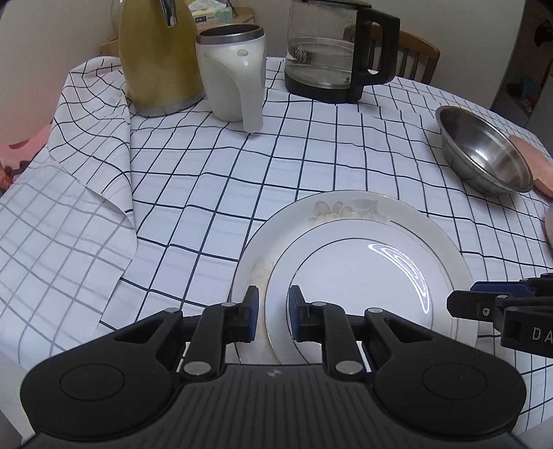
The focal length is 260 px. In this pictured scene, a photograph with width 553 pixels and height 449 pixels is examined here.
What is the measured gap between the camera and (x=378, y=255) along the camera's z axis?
20.9 centimetres

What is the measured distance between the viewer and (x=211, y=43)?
240 millimetres

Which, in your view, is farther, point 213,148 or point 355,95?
point 355,95

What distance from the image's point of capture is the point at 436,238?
0.661 ft

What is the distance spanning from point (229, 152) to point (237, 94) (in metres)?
0.075

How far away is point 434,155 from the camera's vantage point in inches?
12.37

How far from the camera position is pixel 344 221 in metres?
0.223

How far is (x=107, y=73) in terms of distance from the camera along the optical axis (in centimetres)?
39.5

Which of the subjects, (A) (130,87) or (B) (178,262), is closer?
(B) (178,262)

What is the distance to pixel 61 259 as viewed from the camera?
0.640 feet

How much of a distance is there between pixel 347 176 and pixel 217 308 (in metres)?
0.232

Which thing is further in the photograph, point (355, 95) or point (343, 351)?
point (355, 95)

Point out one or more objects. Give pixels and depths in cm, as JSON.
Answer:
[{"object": "stacked plates", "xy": [362, 262], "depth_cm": 20.6}]

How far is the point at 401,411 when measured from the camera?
4.1 centimetres

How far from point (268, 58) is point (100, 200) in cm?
47.4

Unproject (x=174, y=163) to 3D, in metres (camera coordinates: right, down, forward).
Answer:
(-0.124, -0.083, 0.298)

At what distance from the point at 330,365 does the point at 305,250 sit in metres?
0.150

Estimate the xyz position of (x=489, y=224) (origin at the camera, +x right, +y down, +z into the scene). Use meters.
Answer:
(0.279, -0.008, 0.248)
